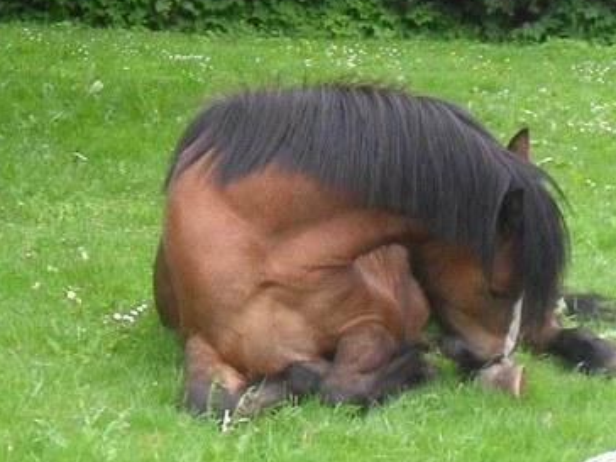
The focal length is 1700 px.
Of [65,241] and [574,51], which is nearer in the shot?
[65,241]

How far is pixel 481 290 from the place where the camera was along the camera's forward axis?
19.9 ft

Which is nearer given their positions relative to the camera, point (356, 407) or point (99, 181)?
point (356, 407)

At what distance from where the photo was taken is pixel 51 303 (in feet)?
25.6

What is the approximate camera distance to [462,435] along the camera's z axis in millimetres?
5903

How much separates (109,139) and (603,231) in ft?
11.7

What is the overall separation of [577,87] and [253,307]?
30.3 feet

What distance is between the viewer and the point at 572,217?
9549 mm

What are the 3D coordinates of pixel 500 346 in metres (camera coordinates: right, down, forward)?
(0.70, 0.42, 6.20)

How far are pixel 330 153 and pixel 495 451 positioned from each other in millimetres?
1227

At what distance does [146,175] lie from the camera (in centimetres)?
1041

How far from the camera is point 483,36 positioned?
20912 mm

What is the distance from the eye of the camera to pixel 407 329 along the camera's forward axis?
6499mm

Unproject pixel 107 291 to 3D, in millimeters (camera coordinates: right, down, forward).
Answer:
(-930, 281, 8020)

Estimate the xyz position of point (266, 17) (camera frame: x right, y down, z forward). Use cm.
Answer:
(-50, -255, 2035)

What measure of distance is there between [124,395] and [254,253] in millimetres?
752

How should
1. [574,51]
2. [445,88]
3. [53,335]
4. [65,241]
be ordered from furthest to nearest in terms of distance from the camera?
[574,51] → [445,88] → [65,241] → [53,335]

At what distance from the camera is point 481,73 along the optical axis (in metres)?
15.7

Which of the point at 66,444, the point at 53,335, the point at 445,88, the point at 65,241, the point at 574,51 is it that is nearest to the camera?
the point at 66,444

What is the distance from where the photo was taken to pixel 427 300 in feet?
20.8

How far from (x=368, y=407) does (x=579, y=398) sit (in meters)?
0.86

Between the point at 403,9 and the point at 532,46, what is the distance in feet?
6.83

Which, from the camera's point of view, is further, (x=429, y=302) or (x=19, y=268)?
(x=19, y=268)
